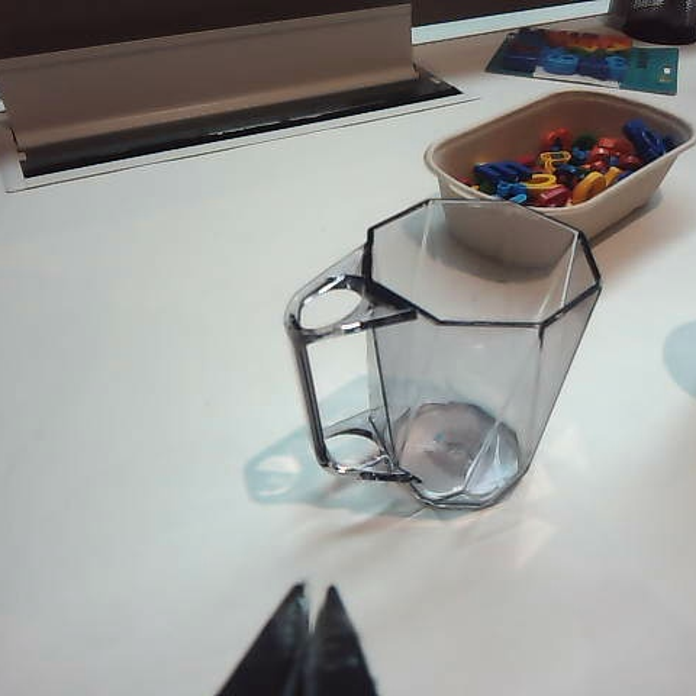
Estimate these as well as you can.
Input: Give me the depth of the low beige bowl at [561, 167]. In metres, please. Format: JSON
Output: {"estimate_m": 0.441}
Input: The gripper needs to line up with the low beige bowl at [561, 167]; what side-to-side move does that take? In metres, please. Format: JSON Positive means right.
Output: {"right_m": 0.129}
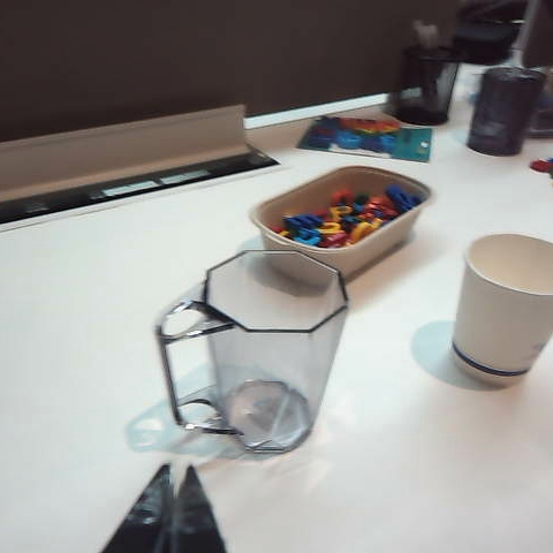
Input: Give me the depth of the mug at [260, 351]. In metres, please. Format: JSON
Output: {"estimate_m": 0.265}
Input: The gripper needs to line up with the mug at [260, 351]; what side-to-side move does that take? In metres, please. Format: JSON Use signs: + is right.
Output: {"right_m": 0.025}
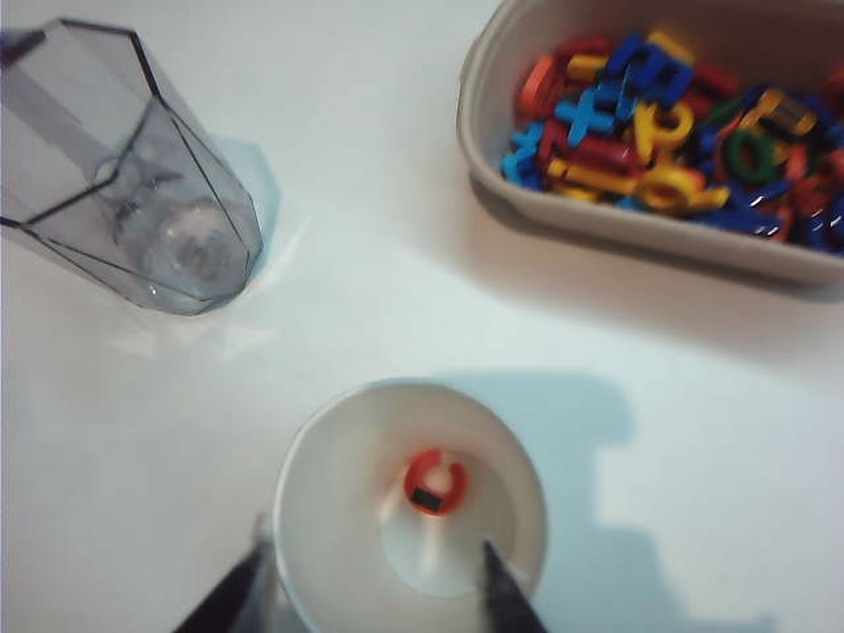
Input: Give me the depth of the paper cup at [410, 521]. In metres, please. Format: JSON
Output: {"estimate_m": 0.232}
